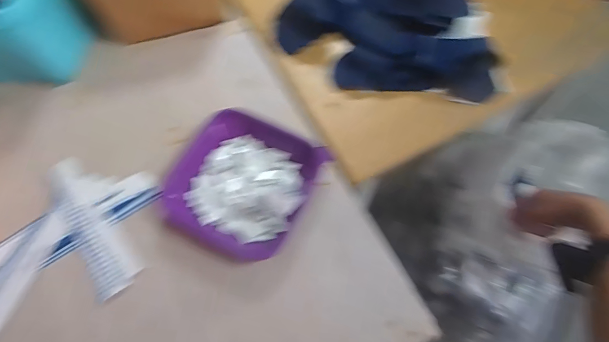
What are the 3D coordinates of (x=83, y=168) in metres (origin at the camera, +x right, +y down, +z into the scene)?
(-0.332, -0.004, 0.537)

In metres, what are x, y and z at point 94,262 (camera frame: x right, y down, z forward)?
(-0.280, 0.122, 0.476)

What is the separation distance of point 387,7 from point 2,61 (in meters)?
0.620

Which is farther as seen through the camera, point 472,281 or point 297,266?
point 472,281

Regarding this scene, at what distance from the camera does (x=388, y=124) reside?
55.8 cm

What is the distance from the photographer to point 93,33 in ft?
1.992

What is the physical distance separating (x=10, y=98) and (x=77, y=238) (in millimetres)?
278

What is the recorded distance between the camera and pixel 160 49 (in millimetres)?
634

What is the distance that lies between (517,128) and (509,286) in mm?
448

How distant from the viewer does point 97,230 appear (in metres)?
0.494

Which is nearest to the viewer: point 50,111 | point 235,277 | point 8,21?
point 235,277

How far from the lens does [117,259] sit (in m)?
0.480

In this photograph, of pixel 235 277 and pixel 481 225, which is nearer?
pixel 235 277

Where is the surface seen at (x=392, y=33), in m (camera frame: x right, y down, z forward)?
(0.146, -0.228, 0.591)

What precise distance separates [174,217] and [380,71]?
0.392 meters

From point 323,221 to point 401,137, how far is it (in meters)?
0.178

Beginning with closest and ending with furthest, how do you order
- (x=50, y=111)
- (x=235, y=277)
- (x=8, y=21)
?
(x=235, y=277) → (x=8, y=21) → (x=50, y=111)

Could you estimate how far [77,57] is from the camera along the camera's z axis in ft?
1.967

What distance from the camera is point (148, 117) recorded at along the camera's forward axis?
22.39 inches

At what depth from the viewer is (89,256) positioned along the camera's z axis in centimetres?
47.9

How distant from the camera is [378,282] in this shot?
47.0 cm

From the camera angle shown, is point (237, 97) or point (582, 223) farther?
point (237, 97)

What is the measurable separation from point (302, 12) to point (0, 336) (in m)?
0.639
